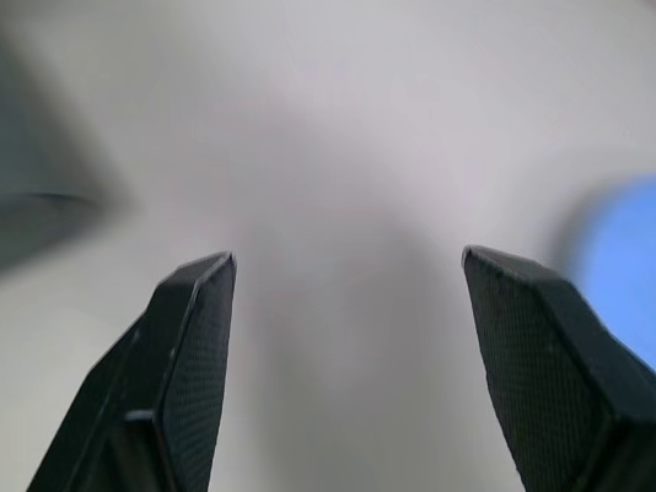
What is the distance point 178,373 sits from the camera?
2.52 inches

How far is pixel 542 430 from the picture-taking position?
71 millimetres

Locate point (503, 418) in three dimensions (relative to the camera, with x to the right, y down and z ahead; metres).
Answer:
(0.030, 0.029, 0.084)

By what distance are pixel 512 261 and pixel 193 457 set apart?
0.062m

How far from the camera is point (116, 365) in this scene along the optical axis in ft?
0.208

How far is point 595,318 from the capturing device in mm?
69

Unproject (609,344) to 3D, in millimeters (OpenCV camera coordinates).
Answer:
(37, 13, 66)

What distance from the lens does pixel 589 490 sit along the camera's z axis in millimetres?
63

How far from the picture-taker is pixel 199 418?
72 mm

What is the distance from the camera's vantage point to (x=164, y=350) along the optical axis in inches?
2.54

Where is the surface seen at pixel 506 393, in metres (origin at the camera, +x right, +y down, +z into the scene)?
(0.030, 0.025, 0.083)

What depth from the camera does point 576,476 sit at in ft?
0.210

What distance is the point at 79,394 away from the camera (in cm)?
6.1

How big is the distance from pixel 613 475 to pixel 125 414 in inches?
2.35
